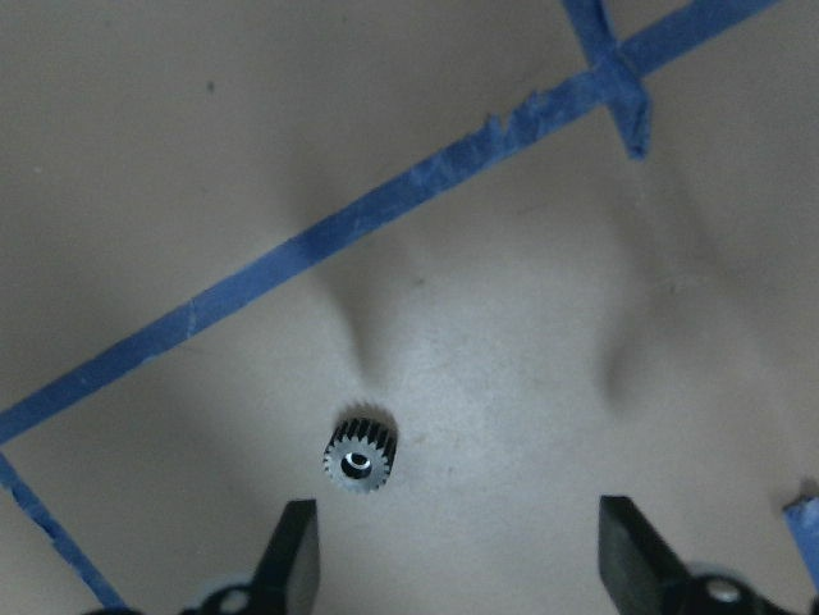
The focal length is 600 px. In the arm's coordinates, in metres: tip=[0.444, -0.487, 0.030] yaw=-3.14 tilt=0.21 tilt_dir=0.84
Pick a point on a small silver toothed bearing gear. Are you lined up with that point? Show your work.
Small silver toothed bearing gear: pixel (360, 454)
Going straight down, the gripper lands at: (463, 459)
Error right in the image ≈ -0.033 m
Error up in the image ≈ 0.003 m
Image right, in the arm's axes = (cos(yaw), sin(yaw)) = (cos(-3.14), sin(-3.14)) = (-1.000, -0.002)
Image up, in the arm's axes = (-sin(yaw), cos(yaw)) = (0.002, -1.000)
Move = error right × image right + error up × image up = -0.033 × (-1.000, -0.002) + 0.003 × (0.002, -1.000) = (0.033, -0.003) m
Target = tip + move = (0.444, -0.487) + (0.033, -0.003) = (0.477, -0.490) m
Length of the move = √(0.033² + (-0.003)²) = 0.033 m
Lined up (within 0.02 m)? 0.033 ≥ 0.02, so no
